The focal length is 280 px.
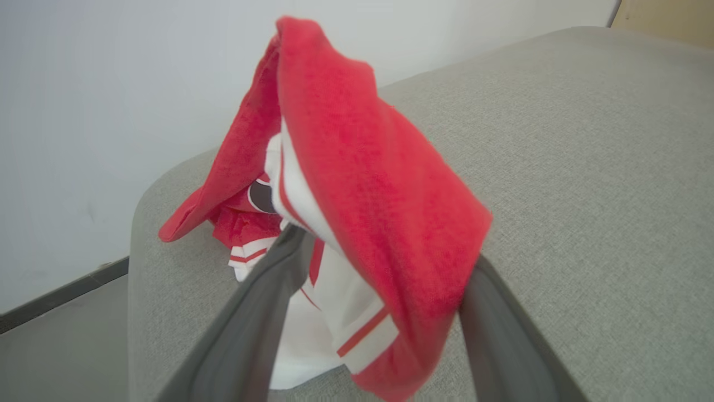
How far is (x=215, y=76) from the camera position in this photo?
0.554 meters

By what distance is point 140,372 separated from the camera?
20.4 cm

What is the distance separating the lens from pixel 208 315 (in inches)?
7.99

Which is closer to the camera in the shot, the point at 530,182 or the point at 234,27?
the point at 530,182

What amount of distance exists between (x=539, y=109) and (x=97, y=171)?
77.8 cm

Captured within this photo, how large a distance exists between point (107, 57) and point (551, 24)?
128.1cm

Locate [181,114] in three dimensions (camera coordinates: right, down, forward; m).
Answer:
(-0.357, -0.175, 0.563)

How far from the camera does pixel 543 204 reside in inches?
9.67

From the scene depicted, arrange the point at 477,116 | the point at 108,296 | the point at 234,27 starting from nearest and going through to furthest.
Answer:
the point at 477,116, the point at 234,27, the point at 108,296

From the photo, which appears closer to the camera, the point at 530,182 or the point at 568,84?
the point at 530,182

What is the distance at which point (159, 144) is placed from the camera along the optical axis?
576mm

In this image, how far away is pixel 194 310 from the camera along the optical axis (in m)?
0.209

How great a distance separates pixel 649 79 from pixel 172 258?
0.638 metres

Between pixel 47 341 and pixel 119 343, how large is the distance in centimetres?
20.0

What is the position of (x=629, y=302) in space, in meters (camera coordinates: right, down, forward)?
(0.192, 0.073, 0.187)

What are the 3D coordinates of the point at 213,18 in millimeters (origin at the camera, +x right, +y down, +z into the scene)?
(-258, -328, 494)

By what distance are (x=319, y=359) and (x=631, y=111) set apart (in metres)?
0.444

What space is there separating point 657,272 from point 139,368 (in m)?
0.400

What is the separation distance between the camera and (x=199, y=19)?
0.485 meters

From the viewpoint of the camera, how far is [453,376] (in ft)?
0.522

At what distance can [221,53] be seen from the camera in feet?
1.759

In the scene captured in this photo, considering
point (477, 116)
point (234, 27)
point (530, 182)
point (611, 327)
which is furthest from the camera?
point (234, 27)

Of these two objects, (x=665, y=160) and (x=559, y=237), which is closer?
(x=559, y=237)
